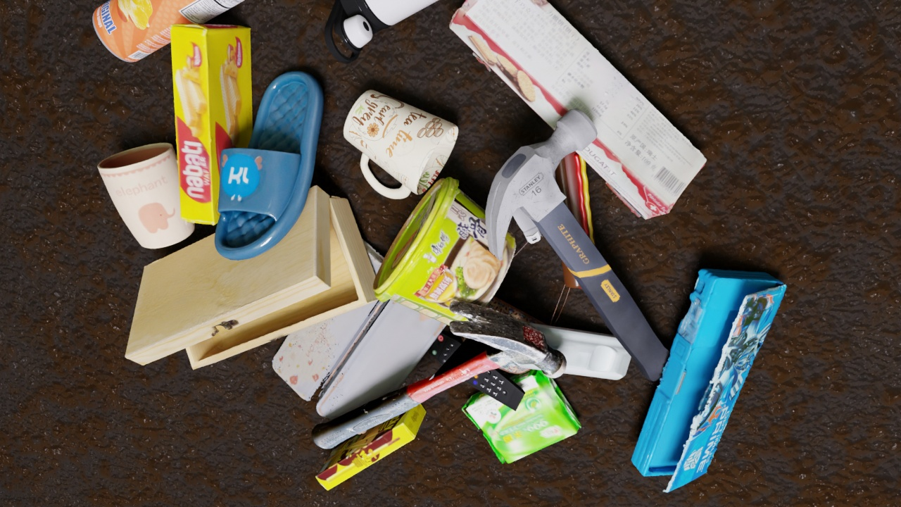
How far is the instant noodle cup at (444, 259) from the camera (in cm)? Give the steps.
Endpoints: (457, 180), (380, 301)
True size ≈ 14.8 cm
Apparent size = √((457 - 380)² + (301 - 180)²) = 143 px
Focal length ≈ 650 px
Distance from the camera = focal length · true size / apparent size = 650 · 14.8 / 143 = 67.3 cm
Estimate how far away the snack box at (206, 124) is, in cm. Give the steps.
Endpoints: (209, 25), (214, 224)
True size ≈ 21.3 cm
Apparent size = √((214 - 209)² + (224 - 25)²) = 199 px
Distance from the camera = focal length · true size / apparent size = 650 · 21.3 / 199 = 69.6 cm
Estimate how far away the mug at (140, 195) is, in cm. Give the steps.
Endpoints: (133, 148), (160, 248)
True size ≈ 11.9 cm
Apparent size = √((160 - 133)² + (248 - 148)²) = 104 px
Distance from the camera = focal length · true size / apparent size = 650 · 11.9 / 104 = 74.4 cm
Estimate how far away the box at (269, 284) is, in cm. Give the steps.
Endpoints: (124, 354), (368, 258)
True size ≈ 29.1 cm
Apparent size = √((368 - 124)² + (354 - 258)²) = 262 px
Distance from the camera = focal length · true size / apparent size = 650 · 29.1 / 262 = 72.2 cm
